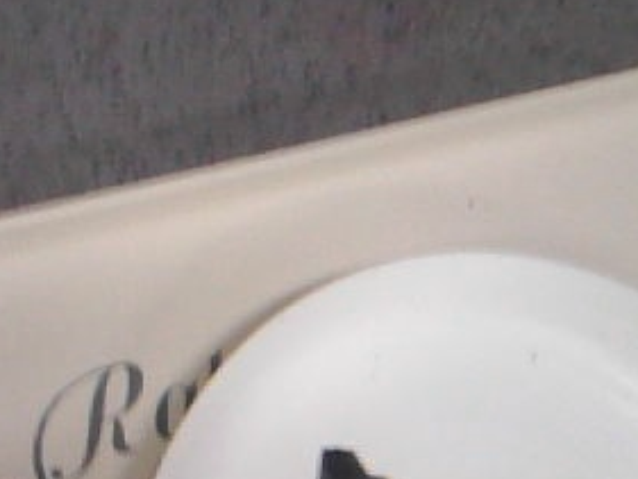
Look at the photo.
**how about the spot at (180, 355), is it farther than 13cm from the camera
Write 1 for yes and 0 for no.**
1

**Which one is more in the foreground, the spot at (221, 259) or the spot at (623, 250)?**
The spot at (221, 259).

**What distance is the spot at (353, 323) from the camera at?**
26.4cm.

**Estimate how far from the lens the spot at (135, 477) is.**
24.3cm.

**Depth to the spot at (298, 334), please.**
25.4cm.

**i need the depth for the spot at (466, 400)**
27.7cm.

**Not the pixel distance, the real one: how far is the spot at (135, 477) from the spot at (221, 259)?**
5.8cm.

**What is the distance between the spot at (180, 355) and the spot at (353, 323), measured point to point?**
4.1cm.

